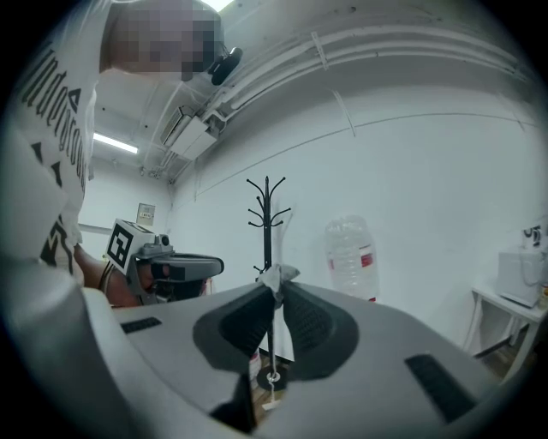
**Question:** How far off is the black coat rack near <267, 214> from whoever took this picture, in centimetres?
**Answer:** Depth: 96.4 cm.

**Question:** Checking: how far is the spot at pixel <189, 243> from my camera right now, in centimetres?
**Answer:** It's 217.2 cm away.

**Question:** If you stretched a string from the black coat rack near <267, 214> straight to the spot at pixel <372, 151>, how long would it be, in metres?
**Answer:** It's about 0.964 m.

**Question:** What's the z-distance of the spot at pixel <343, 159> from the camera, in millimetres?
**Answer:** Depth: 933 mm.

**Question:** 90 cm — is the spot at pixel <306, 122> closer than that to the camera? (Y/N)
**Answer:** N

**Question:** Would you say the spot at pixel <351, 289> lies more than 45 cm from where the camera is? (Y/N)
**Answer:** Y

